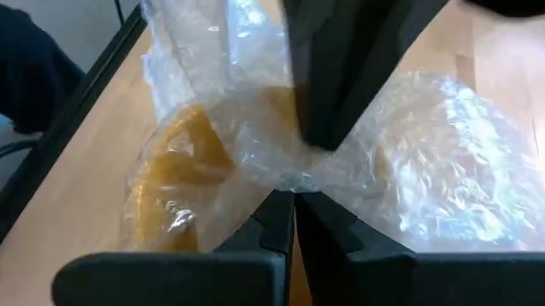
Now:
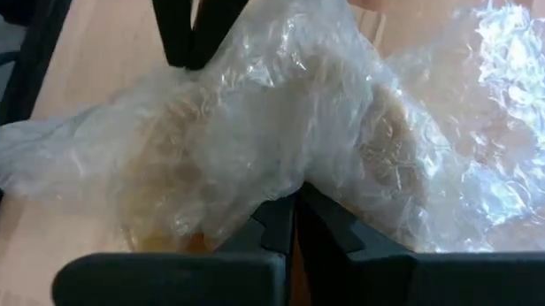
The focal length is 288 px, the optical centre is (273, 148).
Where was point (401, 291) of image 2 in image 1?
on the gripper
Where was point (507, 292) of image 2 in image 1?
on the gripper
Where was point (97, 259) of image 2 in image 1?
on the gripper
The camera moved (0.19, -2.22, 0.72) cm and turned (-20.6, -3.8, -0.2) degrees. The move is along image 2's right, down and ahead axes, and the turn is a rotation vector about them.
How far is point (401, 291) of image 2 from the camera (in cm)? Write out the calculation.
Same point in image 1: it moves with the camera, so can't triangulate
Depth by eye ~ 3.8 cm
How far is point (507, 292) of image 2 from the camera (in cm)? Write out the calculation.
Same point in image 1: it moves with the camera, so can't triangulate
Depth by eye ~ 3.7 cm
